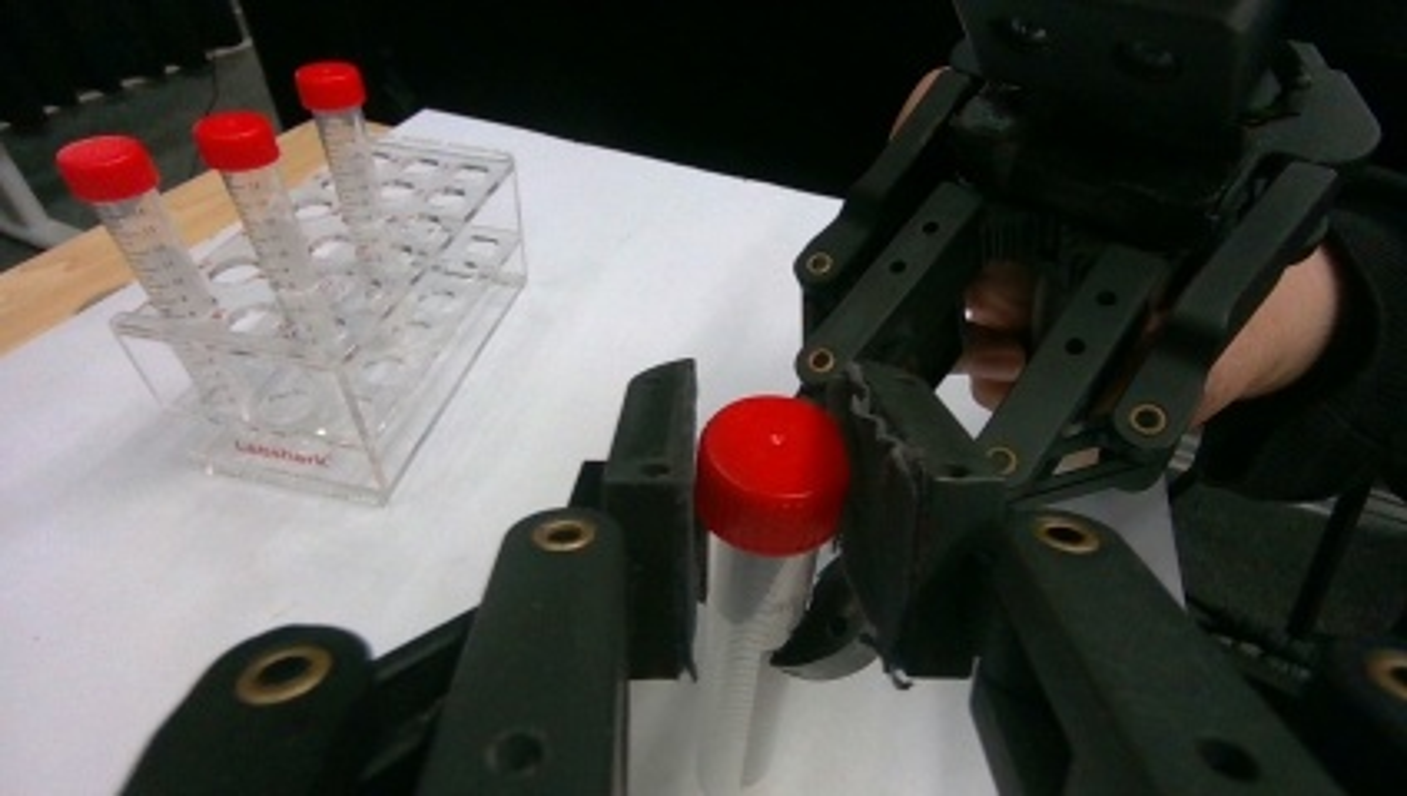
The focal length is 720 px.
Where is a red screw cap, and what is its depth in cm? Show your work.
Location: (237, 144)
Edges: (230, 114), (242, 169)
Size in the image = sqrt((242 - 230)^2 + (169 - 114)^2) = 56 px
True size ≈ 1.8 cm
Distance from the camera = focal length * true size / size in the image = 720 * 1.8 / 56 = 23.1 cm
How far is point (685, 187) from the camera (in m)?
0.473
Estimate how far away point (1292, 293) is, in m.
0.161
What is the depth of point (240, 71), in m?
2.074
